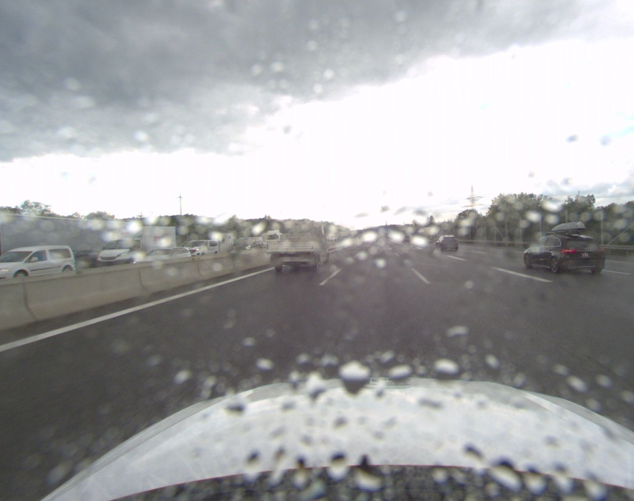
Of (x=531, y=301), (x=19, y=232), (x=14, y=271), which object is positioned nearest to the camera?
(x=531, y=301)

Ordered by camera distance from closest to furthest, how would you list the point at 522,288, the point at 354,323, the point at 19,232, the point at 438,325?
the point at 438,325 < the point at 354,323 < the point at 522,288 < the point at 19,232

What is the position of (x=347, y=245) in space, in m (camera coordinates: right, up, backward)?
(5.64, 0.81, -66.39)

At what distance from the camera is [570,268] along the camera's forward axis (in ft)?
41.5

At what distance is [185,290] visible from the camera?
12.6 meters

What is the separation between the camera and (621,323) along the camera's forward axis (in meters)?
5.59

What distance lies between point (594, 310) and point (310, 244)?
34.4 ft

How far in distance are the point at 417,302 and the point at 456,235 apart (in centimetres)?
3167

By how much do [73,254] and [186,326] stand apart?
65.7 ft

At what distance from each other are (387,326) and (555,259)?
34.6ft

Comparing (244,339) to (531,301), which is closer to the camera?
(244,339)

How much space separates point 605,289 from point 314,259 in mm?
11682

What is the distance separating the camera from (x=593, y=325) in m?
5.54

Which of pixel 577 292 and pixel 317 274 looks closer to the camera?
pixel 577 292

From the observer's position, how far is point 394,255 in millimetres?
29772

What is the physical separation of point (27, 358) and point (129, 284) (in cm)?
580

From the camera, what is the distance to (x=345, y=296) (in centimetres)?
959

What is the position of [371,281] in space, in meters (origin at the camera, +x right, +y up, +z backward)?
(1.90, -1.02, -12.69)

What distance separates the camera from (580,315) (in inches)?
249

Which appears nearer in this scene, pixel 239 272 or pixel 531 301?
pixel 531 301

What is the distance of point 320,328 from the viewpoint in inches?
253

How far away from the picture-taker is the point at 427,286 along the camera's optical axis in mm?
11011

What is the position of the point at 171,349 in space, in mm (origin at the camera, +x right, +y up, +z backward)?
(-1938, -1334, -5694)
